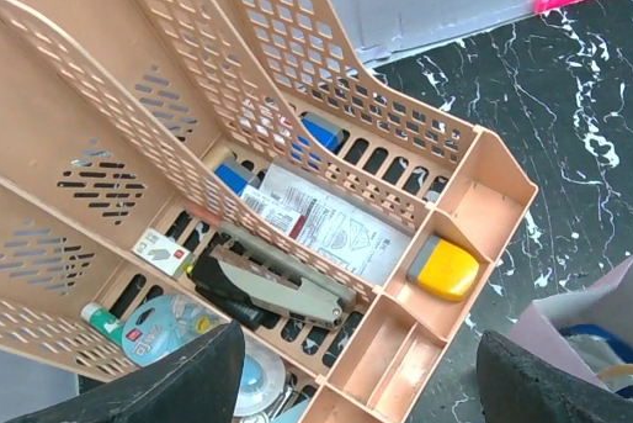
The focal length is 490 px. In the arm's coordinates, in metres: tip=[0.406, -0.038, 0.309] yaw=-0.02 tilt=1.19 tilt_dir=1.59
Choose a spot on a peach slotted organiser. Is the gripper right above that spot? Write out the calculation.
Peach slotted organiser: pixel (118, 95)
Going straight down, the gripper lands at: (391, 402)
Offset right in the picture ≈ -0.156 m
Offset up in the picture ≈ 0.168 m
Picture right, in the arm's axes = (cos(yaw), sin(yaw)) = (cos(-0.02), sin(-0.02)) = (1.000, -0.020)
Picture up, in the arm's axes = (-sin(yaw), cos(yaw)) = (0.020, 1.000)
Move = offset right · picture right + offset up · picture up = -0.156 · (1.000, -0.020) + 0.168 · (0.020, 1.000) = (-0.153, 0.171) m
Target = tip + move = (0.406, -0.038) + (-0.153, 0.171) = (0.253, 0.133) m
Distance to move = √((-0.153)² + 0.171²) = 0.229 m
Lined up (within 0.02 m)? 0.229 ≥ 0.02, so no
